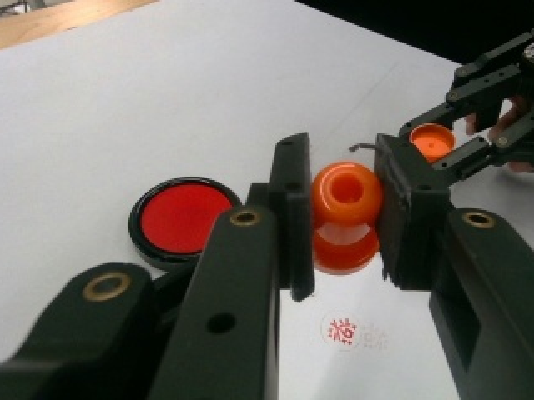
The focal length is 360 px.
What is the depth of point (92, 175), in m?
0.249
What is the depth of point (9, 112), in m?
0.276
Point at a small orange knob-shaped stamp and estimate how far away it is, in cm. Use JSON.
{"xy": [347, 192], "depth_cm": 10.1}
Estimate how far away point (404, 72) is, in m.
0.432
